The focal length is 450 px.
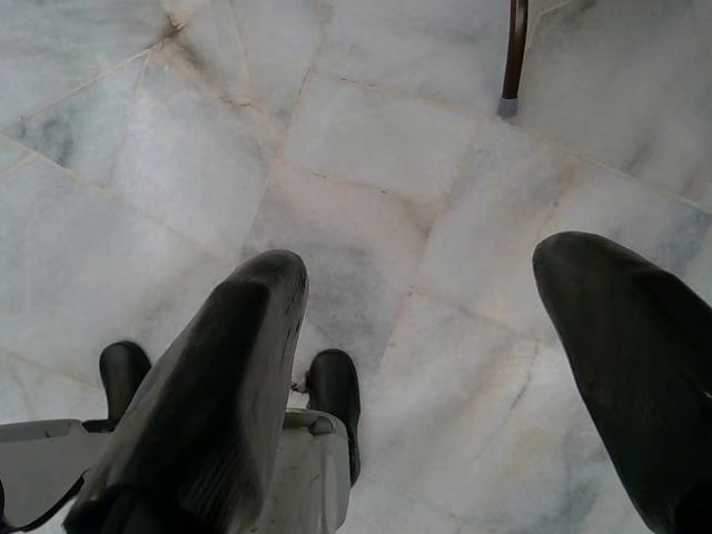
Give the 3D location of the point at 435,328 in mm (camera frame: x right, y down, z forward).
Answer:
(110, 94, 640)

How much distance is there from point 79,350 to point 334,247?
15.61 inches

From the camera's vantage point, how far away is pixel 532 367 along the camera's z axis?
64.4 centimetres

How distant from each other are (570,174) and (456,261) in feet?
0.664

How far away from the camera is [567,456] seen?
25.50 inches

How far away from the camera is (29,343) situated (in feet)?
2.119

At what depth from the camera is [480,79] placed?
0.631 m

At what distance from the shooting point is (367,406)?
64.1 cm

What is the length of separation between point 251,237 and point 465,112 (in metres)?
0.348

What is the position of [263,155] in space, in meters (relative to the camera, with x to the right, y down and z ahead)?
(-0.134, -0.152, 0.640)

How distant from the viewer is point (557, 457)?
647mm

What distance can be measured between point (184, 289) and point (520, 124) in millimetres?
530

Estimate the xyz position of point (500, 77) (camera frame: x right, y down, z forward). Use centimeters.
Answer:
(19.9, -25.9, 63.1)

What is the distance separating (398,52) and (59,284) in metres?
0.583

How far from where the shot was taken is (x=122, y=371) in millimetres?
631

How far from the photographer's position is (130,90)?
0.643 metres

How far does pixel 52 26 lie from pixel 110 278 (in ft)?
1.208

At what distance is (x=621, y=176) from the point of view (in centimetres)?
63.8
